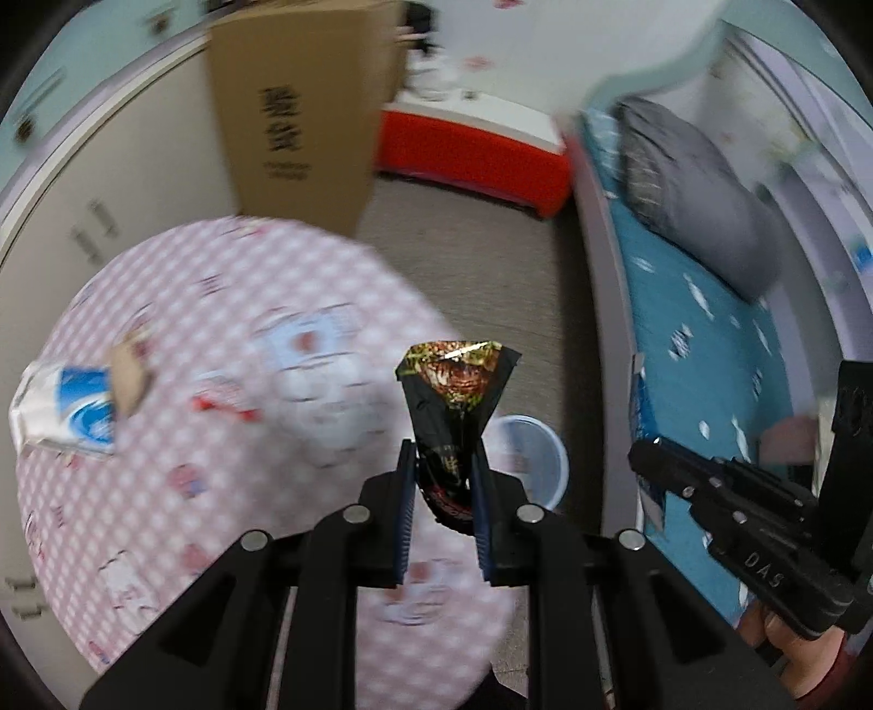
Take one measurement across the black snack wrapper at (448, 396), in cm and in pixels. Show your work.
Real size ≈ 5.8 cm
Opposite edges: (422, 493), (464, 341)
Size in the image = √((464 − 422)² + (493 − 341)²) = 158 px
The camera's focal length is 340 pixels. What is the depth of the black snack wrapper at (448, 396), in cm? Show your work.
Distance = focal length × real size / size in the image = 340 × 5.8 / 158 = 12.5 cm
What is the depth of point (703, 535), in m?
0.570
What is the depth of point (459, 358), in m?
0.121
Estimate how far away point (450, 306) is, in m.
1.134
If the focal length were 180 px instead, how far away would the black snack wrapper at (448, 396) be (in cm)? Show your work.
Distance = focal length × real size / size in the image = 180 × 5.8 / 158 = 6.6 cm
